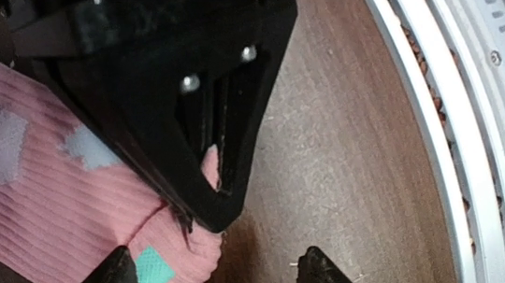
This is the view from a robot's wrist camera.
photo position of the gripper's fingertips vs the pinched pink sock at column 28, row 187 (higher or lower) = lower
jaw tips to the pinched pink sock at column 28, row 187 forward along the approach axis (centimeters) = 3
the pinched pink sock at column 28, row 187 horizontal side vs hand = left
